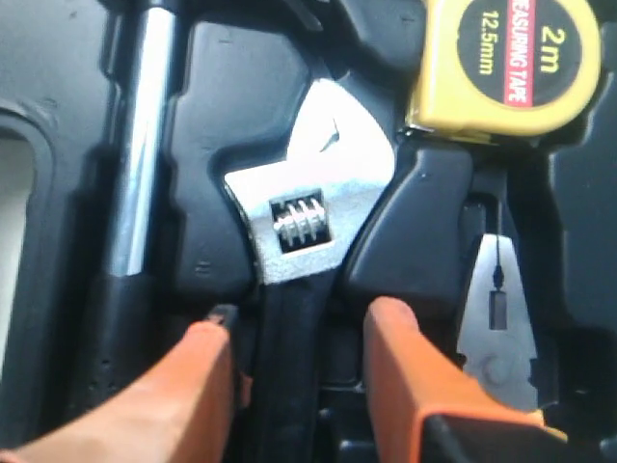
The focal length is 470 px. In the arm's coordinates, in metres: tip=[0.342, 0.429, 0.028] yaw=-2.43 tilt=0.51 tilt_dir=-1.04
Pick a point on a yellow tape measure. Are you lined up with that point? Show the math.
Yellow tape measure: at (511, 63)
Spot straight below the gripper: (299, 332)
Gap right in the picture ≈ 0.064 m
Gap up in the picture ≈ 0.082 m
Picture right, in the arm's axes = (cos(yaw), sin(yaw)) = (cos(-2.43), sin(-2.43)) = (-0.757, -0.653)
Picture up, in the arm's axes = (-sin(yaw), cos(yaw)) = (0.653, -0.757)
Move = gap right × picture right + gap up × picture up = 0.064 × (-0.757, -0.653) + 0.082 × (0.653, -0.757) = (0.005, -0.104) m
Target = tip + move = (0.342, 0.429) + (0.005, -0.104) = (0.347, 0.325) m
Distance to move = √(0.005² + (-0.104)²) = 0.104 m
Lined up (within 0.02 m)? 0.104 ≥ 0.02, so no
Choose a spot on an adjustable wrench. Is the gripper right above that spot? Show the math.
Adjustable wrench: at (313, 206)
Spot straight below the gripper: (299, 332)
Gap right in the picture ≈ 0.004 m
Gap up in the picture ≈ 0.035 m
Picture right, in the arm's axes = (cos(yaw), sin(yaw)) = (cos(-2.43), sin(-2.43)) = (-0.757, -0.653)
Picture up, in the arm's axes = (-sin(yaw), cos(yaw)) = (0.653, -0.757)
Move = gap right × picture right + gap up × picture up = 0.004 × (-0.757, -0.653) + 0.035 × (0.653, -0.757) = (0.020, -0.029) m
Target = tip + move = (0.342, 0.429) + (0.020, -0.029) = (0.362, 0.400) m
Distance to move = √(0.020² + (-0.029)²) = 0.035 m
Lined up (within 0.02 m)? 0.035 ≥ 0.02, so no
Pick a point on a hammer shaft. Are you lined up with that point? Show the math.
Hammer shaft: at (146, 145)
Spot straight below the gripper: (299, 332)
Gap right in the picture ≈ -0.045 m
Gap up in the picture ≈ 0.052 m
Picture right, in the arm's axes = (cos(yaw), sin(yaw)) = (cos(-2.43), sin(-2.43)) = (-0.757, -0.653)
Picture up, in the arm's axes = (-sin(yaw), cos(yaw)) = (0.653, -0.757)
Move = gap right × picture right + gap up × picture up = -0.045 × (-0.757, -0.653) + 0.052 × (0.653, -0.757) = (0.068, -0.010) m
Target = tip + move = (0.342, 0.429) + (0.068, -0.010) = (0.410, 0.419) m
Distance to move = √(0.068² + (-0.010)²) = 0.069 m
Lined up (within 0.02 m)? 0.069 ≥ 0.02, so no
